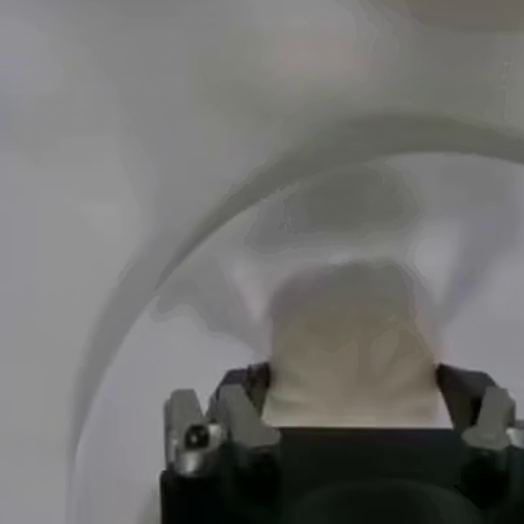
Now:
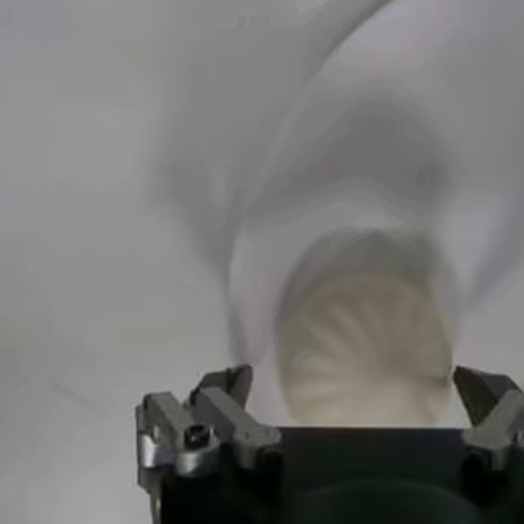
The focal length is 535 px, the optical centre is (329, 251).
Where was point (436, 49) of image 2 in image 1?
[270, 260]
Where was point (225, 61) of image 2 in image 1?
[60, 292]
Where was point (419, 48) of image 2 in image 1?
[252, 261]
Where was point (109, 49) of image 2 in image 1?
out of view
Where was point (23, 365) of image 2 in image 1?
out of view
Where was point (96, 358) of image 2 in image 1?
out of view
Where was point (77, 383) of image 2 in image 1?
out of view
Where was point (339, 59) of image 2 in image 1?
[175, 279]
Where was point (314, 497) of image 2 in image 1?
on the gripper
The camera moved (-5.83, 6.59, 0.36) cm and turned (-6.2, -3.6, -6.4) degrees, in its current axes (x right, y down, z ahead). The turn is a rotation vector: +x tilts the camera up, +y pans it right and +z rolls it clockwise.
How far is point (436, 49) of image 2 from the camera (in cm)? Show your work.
Match in image 1: (270, 260)
Lens distortion: small
With the camera's turn undone = (270, 260) rotated by (6.2, 3.6, 6.4) degrees = (306, 197)
Disparity in y = 197 - 49 = 148 px
Pixels from centre = 197 - 251 = -54 px
Depth = (focal length × move down - pixels from centre × move ahead) / disparity = (535 × 6.59 - (-54) × 0.36) / 148 = (3525.65 - (-19.44)) / 148 = 3545.09 / 148 = 24.0 cm
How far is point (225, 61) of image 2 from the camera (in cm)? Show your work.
Match in image 1: (60, 292)
Lens distortion: small
With the camera's turn undone = (60, 292) rotated by (6.2, 3.6, 6.4) degrees = (101, 206)
Disparity in y = 206 - 61 = 145 px
Pixels from centre = 206 - 251 = -45 px
Depth = (focal length × move down - pixels from centre × move ahead) / disparity = (535 × 6.59 - (-45) × 0.36) / 145 = (3525.65 - (-16.2)) / 145 = 3541.85 / 145 = 24.4 cm
